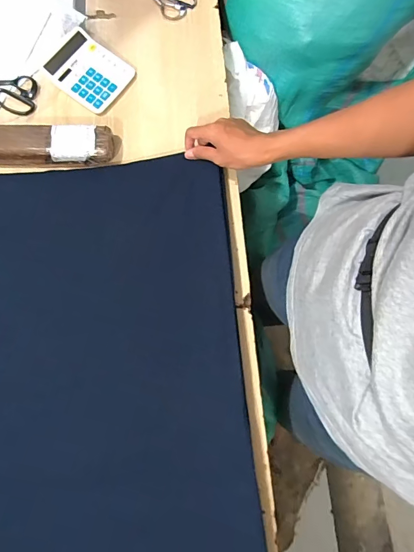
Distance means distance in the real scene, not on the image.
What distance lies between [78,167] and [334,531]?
131.4 cm

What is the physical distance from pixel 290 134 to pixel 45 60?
1.551 ft

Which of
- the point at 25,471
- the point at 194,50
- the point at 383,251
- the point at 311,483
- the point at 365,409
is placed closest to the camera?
the point at 383,251

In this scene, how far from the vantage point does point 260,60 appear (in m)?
0.74

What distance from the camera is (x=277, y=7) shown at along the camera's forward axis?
0.66 meters

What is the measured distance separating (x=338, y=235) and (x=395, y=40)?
2.290 ft

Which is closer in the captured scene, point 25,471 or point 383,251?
point 383,251

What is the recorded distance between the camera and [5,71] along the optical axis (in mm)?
605

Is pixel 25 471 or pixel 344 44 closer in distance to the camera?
pixel 25 471

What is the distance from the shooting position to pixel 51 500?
23.20 inches

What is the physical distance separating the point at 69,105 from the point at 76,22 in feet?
0.60

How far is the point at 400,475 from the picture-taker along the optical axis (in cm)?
44.3

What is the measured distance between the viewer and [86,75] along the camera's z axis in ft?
2.00

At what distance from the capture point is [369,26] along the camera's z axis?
26.31 inches

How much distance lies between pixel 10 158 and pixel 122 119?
0.21 m

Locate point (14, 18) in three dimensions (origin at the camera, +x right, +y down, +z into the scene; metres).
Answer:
(-0.382, -0.512, 0.615)

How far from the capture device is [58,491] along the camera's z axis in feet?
1.95

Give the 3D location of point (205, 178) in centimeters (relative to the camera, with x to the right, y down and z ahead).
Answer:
(-0.6, -17.8, 63.1)

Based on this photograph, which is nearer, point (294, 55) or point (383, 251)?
point (383, 251)

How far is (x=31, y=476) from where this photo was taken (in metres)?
0.59

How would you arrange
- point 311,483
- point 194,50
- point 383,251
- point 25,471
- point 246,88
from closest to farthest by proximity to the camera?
point 383,251 → point 25,471 → point 194,50 → point 246,88 → point 311,483

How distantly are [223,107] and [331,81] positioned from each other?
0.28 m

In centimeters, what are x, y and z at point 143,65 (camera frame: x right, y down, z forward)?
(-12.3, -41.0, 64.4)
